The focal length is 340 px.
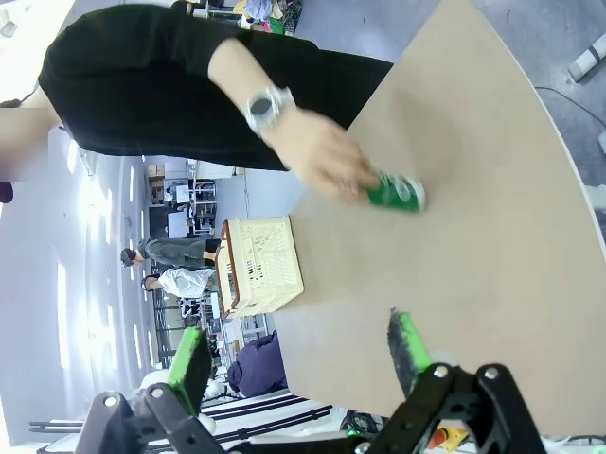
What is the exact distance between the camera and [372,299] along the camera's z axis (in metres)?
0.669

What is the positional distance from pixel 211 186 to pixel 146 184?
3.921ft

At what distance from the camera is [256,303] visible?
1017 millimetres

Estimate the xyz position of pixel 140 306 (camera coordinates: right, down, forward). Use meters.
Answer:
(-3.270, 1.500, 6.211)

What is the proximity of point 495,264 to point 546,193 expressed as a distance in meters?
0.118

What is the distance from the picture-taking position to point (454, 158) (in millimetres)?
445

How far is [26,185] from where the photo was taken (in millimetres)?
2295

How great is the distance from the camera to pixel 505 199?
37.1 centimetres

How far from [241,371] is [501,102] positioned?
222.4cm

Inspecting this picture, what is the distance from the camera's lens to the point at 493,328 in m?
0.390

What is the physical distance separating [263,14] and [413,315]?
10.885ft

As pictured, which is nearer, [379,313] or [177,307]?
[379,313]

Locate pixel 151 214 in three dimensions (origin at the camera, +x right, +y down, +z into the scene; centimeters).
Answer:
(-248.4, -30.4, 518.5)

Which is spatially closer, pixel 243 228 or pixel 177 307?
pixel 243 228

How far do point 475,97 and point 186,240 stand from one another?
290.9 cm

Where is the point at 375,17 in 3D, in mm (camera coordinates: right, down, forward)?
(457, -1350, 1791)

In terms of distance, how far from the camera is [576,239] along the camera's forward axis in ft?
0.916

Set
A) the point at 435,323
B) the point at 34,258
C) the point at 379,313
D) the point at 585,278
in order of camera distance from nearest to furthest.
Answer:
the point at 585,278 < the point at 435,323 < the point at 379,313 < the point at 34,258

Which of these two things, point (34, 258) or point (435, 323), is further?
point (34, 258)

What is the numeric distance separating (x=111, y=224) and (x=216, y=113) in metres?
5.295

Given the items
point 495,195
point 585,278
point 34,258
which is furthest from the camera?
point 34,258

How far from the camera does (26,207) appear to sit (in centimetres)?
228.7

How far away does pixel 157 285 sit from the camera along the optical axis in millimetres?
3203
